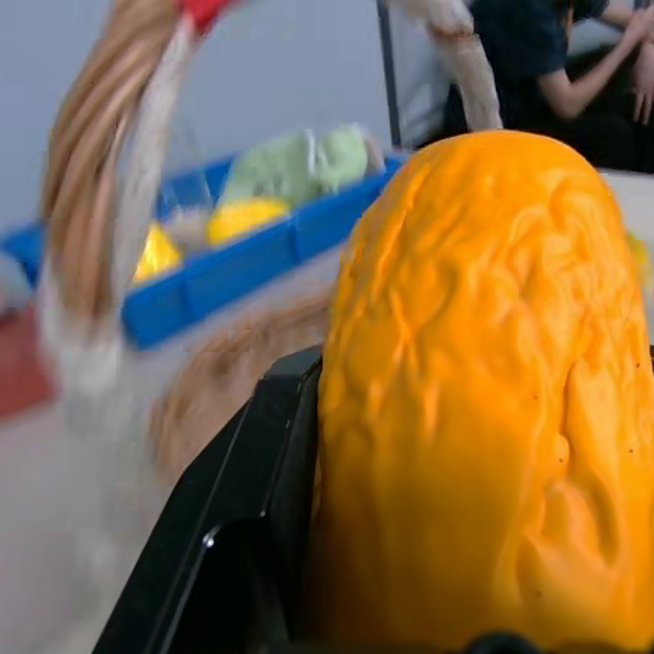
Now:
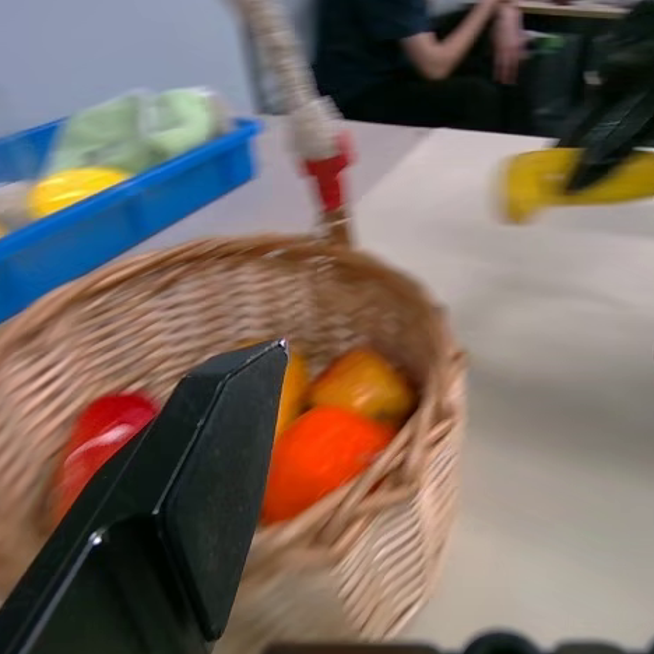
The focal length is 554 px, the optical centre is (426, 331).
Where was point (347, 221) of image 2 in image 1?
hidden
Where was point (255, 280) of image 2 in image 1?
hidden
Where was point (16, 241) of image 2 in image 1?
[193, 264]
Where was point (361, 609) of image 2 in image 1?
out of view
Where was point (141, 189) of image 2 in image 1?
[299, 220]
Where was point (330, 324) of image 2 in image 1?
hidden
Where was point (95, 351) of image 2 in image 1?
hidden
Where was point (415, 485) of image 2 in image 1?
hidden
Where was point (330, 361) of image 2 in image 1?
hidden
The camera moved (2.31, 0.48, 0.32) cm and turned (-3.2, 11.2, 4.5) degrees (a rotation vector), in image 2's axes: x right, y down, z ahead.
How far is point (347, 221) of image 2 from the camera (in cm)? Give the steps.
In image 1: hidden, so can't triangulate
Depth by eye ≈ 27.1 cm
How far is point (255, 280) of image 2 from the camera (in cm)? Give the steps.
In image 1: hidden, so can't triangulate
Depth by eye ≈ 29.9 cm
